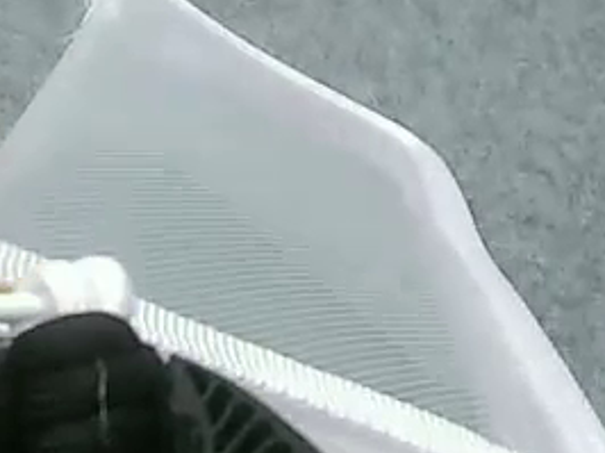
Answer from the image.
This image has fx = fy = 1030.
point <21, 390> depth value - 12.3 centimetres
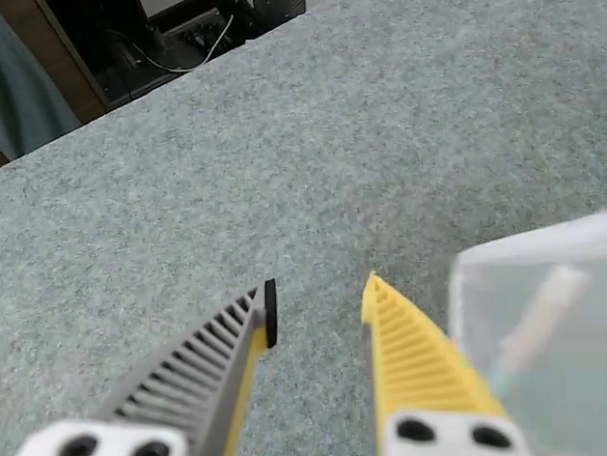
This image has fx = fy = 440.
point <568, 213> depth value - 34.5 centimetres
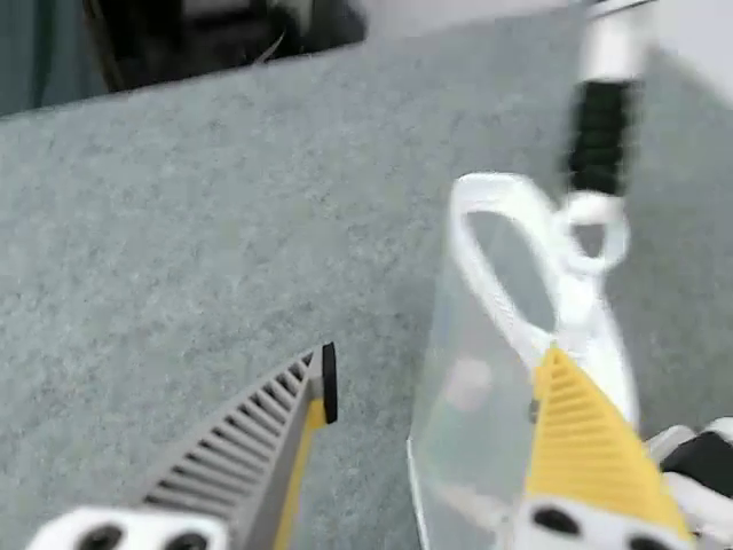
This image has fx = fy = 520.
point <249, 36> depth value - 158.6 centimetres
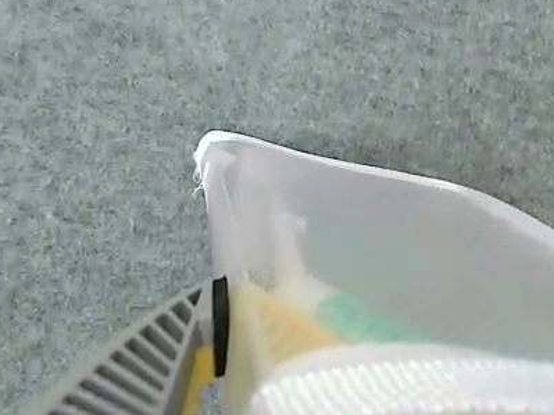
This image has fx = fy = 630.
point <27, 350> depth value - 23.4 centimetres
